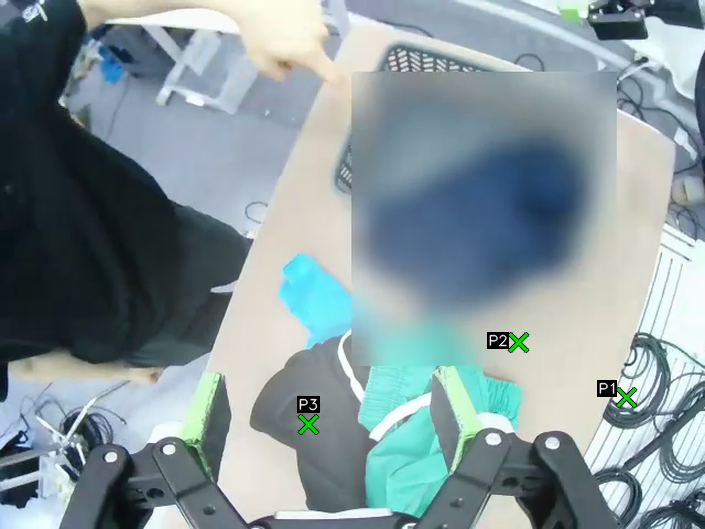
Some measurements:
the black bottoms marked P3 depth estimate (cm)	43.8
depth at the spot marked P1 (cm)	59.2
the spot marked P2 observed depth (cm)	51.8
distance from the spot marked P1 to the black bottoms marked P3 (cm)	59.0
